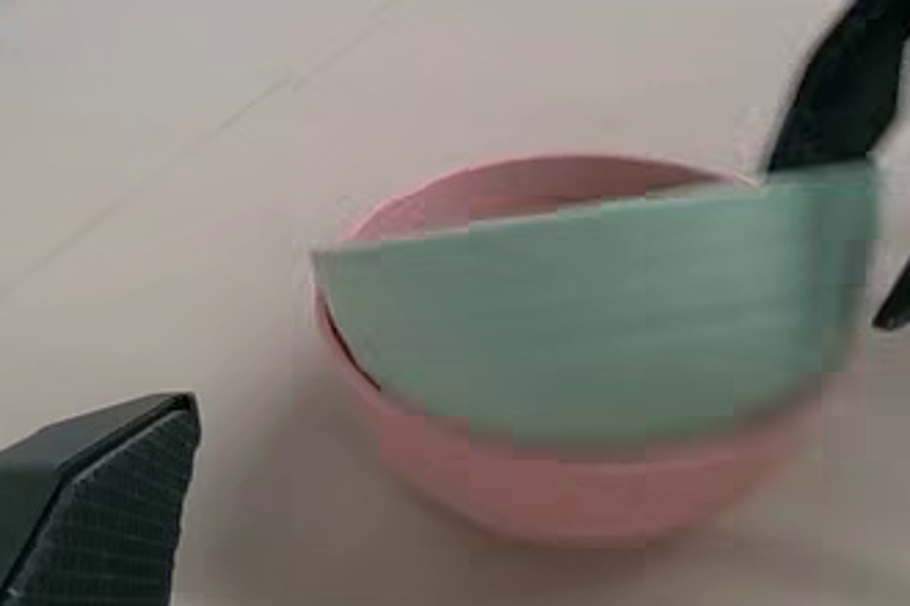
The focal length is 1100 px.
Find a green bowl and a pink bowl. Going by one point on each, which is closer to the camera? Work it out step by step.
Green bowl: at (663, 315), depth ≈ 21.7 cm
Pink bowl: at (574, 499), depth ≈ 24.3 cm
Compare the depths: 21.7 < 24.3
Answer: green bowl
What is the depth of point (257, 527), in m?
0.28
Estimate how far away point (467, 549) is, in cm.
27.4
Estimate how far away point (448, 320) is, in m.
0.23
